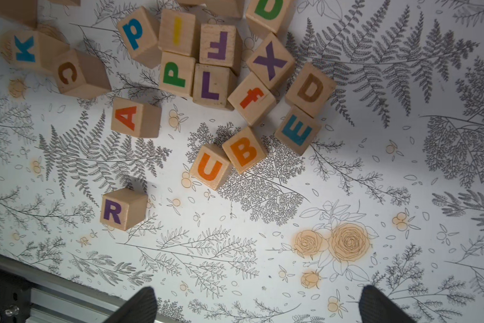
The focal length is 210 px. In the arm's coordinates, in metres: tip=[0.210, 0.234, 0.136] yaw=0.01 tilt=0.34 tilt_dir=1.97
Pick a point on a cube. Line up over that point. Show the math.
Cube: pixel (272, 62)
Going straight down, the gripper lands at: (272, 211)
Error right in the picture ≈ -0.002 m
Error up in the picture ≈ 0.124 m
Picture right, in the arm's axes = (cos(yaw), sin(yaw)) = (cos(0.01), sin(0.01)) = (1.000, 0.010)
Picture up, in the arm's axes = (-sin(yaw), cos(yaw)) = (-0.010, 1.000)
Move = error right * picture right + error up * picture up = -0.002 * (1.000, 0.010) + 0.124 * (-0.010, 1.000) = (-0.003, 0.124) m
Goal = tip + move = (0.210, 0.234) + (-0.003, 0.124) = (0.207, 0.358) m
Length of the move = sqrt((-0.003)^2 + 0.124^2) = 0.124 m
Lined up before the move (within 0.02 m)? 0.124 >= 0.02, so no
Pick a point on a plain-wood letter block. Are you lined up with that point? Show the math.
Plain-wood letter block: pixel (124, 203)
Going straight down, the gripper lands at: (272, 211)
Error right in the picture ≈ -0.143 m
Error up in the picture ≈ 0.009 m
Picture right, in the arm's axes = (cos(yaw), sin(yaw)) = (cos(0.01), sin(0.01)) = (1.000, 0.010)
Picture up, in the arm's axes = (-sin(yaw), cos(yaw)) = (-0.010, 1.000)
Move = error right * picture right + error up * picture up = -0.143 * (1.000, 0.010) + 0.009 * (-0.010, 1.000) = (-0.143, 0.008) m
Goal = tip + move = (0.210, 0.234) + (-0.143, 0.008) = (0.067, 0.242) m
Length of the move = sqrt((-0.143)^2 + 0.008^2) = 0.143 m
Lined up (within 0.02 m)? 0.143 >= 0.02, so no
